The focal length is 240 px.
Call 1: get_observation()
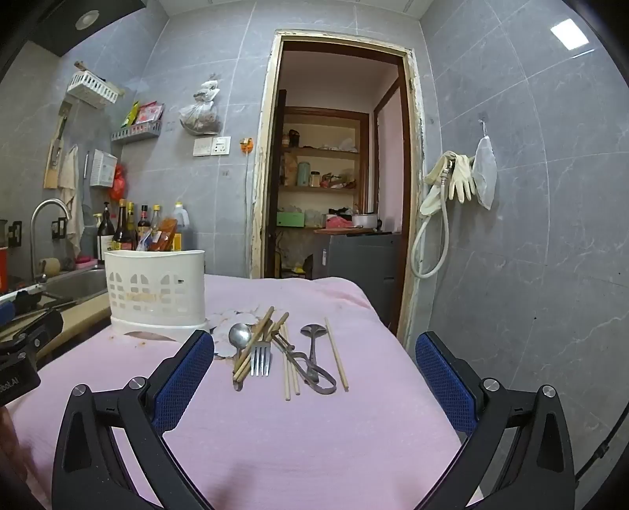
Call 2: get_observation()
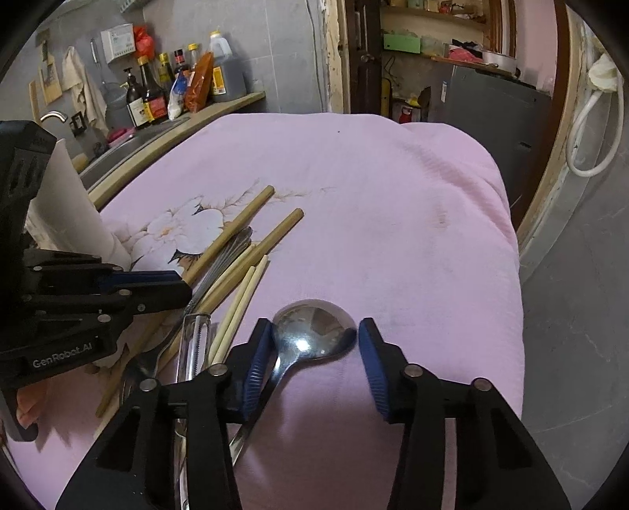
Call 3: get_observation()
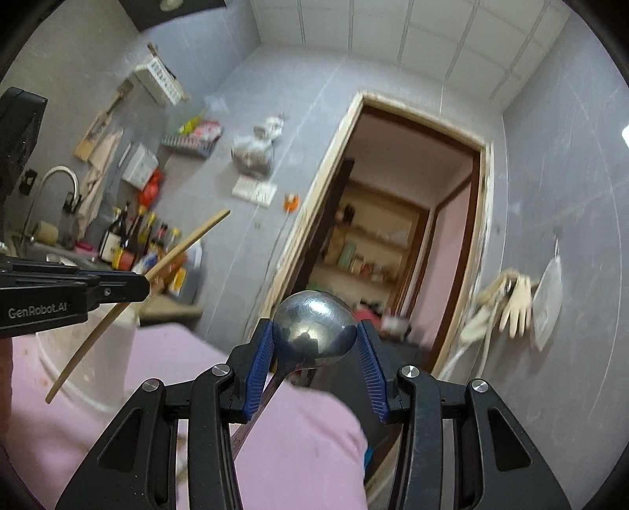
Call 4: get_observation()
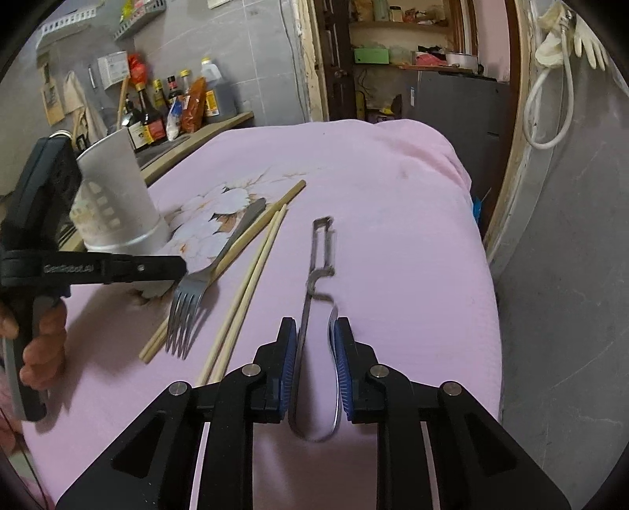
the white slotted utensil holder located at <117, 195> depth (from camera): 7 inches
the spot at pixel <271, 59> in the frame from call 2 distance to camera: 20 inches
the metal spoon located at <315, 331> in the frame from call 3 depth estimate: 4 inches
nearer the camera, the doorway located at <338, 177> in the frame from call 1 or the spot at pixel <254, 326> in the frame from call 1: the spot at pixel <254, 326> in the frame from call 1
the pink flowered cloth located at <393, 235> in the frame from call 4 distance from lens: 7 inches
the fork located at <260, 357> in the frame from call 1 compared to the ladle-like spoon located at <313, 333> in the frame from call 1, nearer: the fork
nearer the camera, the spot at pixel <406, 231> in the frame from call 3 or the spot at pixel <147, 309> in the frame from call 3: the spot at pixel <147, 309> in the frame from call 3
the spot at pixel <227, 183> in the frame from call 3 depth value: 36 inches
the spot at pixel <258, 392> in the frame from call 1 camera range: 9 inches
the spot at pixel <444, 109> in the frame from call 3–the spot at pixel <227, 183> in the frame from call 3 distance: 45 inches
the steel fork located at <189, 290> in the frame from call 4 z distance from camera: 6 inches
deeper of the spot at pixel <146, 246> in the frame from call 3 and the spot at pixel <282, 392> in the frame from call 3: the spot at pixel <146, 246> in the frame from call 3
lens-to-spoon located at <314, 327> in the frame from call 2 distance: 5 inches
